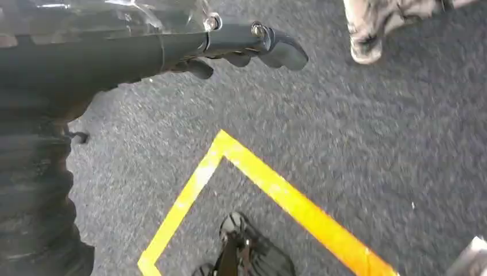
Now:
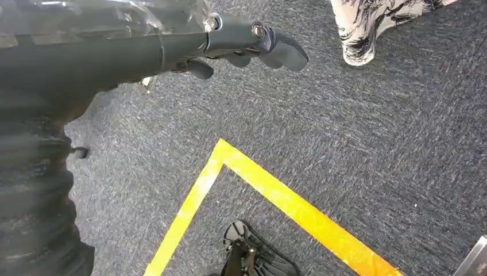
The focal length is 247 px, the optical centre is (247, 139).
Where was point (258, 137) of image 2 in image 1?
[259, 130]
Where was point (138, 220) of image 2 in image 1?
[135, 207]
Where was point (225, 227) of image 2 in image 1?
[222, 218]
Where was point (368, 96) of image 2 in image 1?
[372, 95]
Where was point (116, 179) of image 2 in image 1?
[114, 166]
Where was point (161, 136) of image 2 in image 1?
[162, 125]
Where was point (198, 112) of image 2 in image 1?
[200, 102]
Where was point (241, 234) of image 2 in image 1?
[237, 226]
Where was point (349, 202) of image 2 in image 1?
[347, 199]
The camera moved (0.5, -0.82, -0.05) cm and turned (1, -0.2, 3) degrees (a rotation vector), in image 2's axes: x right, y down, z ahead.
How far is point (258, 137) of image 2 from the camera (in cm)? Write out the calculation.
Same point in image 1: (259, 130)
Lens distortion: small
Without the rotation = (259, 130) rotated by (-1, 0.2, -3) degrees = (259, 134)
Parallax in y = 134 - 137 = -3 px, too small to triangulate
Depth: about 66.9 cm
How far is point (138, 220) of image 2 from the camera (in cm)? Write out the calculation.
Same point in image 1: (135, 207)
Lens distortion: small
Without the rotation = (135, 207) rotated by (-1, 0.2, -3) degrees = (139, 217)
Parallax in y = 217 - 220 = -3 px, too small to triangulate
Depth: about 86.7 cm
